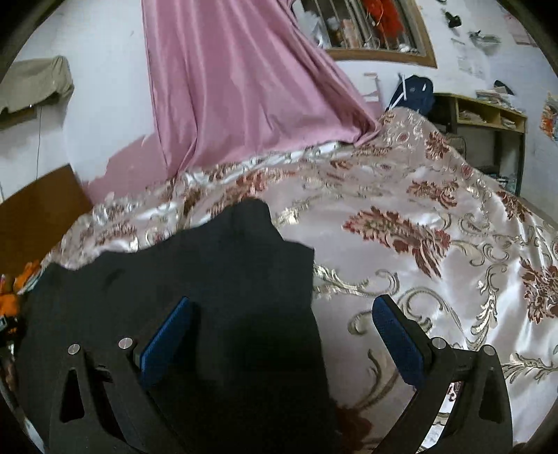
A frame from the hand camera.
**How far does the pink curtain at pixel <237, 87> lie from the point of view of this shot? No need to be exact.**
around 0.87 metres

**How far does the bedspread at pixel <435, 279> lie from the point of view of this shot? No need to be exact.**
around 0.16 metres

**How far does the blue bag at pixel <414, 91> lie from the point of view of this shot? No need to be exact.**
around 0.73 metres

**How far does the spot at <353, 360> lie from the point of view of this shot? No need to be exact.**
around 0.10 metres

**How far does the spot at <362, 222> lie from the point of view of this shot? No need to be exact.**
around 0.23 metres

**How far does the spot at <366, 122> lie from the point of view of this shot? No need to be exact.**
around 0.83 metres

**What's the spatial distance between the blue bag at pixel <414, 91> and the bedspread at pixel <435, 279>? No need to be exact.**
around 1.08 metres

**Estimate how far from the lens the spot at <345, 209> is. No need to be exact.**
around 0.25 metres

